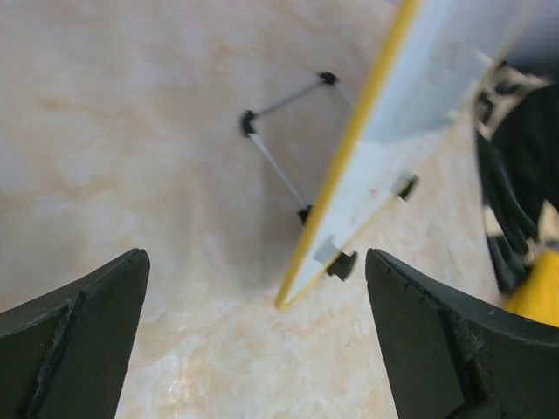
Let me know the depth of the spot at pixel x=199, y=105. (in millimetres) Roughly 302 mm.
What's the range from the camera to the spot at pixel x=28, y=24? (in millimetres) Estimated at 232 mm.
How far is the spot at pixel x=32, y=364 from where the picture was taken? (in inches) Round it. 3 in or so.
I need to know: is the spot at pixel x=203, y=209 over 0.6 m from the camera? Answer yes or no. No.
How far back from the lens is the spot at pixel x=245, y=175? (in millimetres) That's 317 mm.
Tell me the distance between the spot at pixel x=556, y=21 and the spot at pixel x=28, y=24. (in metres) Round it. Around 0.76 m.
